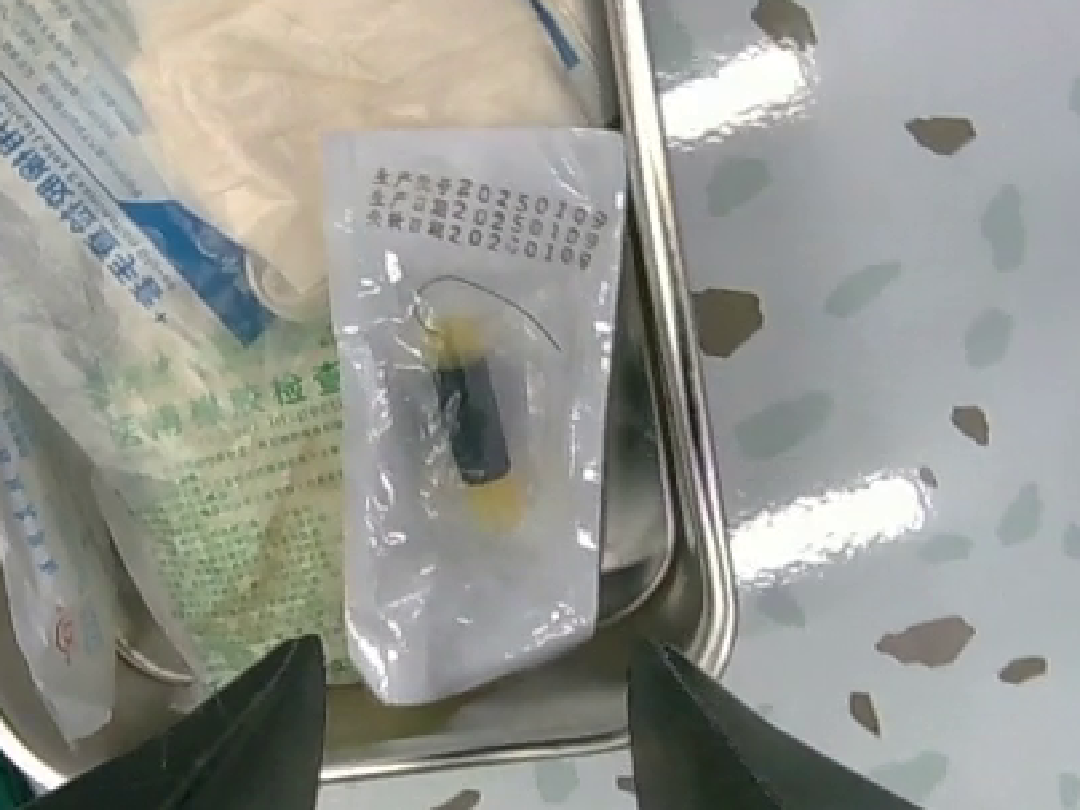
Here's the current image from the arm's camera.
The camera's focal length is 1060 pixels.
Can I get the width of the small white packet seen at (471, 239)? Use a full sentence. -> The small white packet seen at (471, 239) measures 5.0 cm across.
What's the physical length of the small white packet seen at (471, 239)? Use a full sentence. -> The maximum extent of the small white packet seen at (471, 239) is roughly 11.0 cm.
Determine the distance from the cloth seen at (330, 6) to the small white packet seen at (471, 239). Use a full sentence. -> A straight line from the cloth seen at (330, 6) to the small white packet seen at (471, 239) would be 4.5 cm long.
How far away does the small white packet seen at (471, 239) sit from the point where this was shot? Use a full sentence. -> The picture puts the small white packet seen at (471, 239) at a depth of 18.8 cm.
